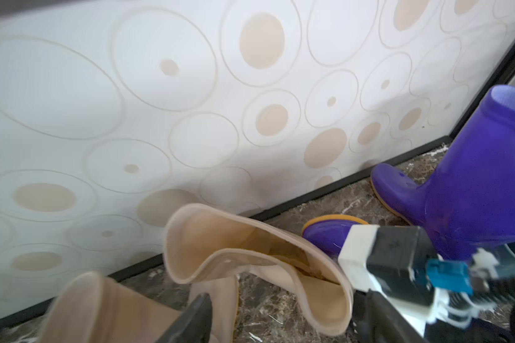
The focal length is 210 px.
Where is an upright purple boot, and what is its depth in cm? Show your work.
Pixel: (496, 180)
Endpoints: (469, 118), (507, 243)
Apparent span = √((507 − 469)² + (243 − 118)²) = 131 px
Actual span ≈ 16.8 cm
Depth = focal length × actual span / apparent span = 210 × 16.8 / 131 = 26.9 cm
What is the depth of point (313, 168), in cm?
49.3
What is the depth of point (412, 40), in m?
0.337
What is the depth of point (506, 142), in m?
0.239
